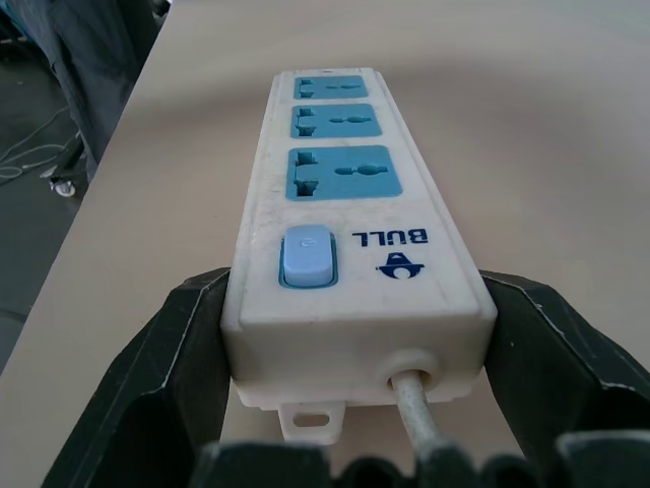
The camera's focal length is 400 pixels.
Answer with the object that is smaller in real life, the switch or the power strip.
switch
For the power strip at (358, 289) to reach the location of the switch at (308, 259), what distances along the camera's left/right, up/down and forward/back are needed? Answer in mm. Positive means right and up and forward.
[-10, 6, 3]
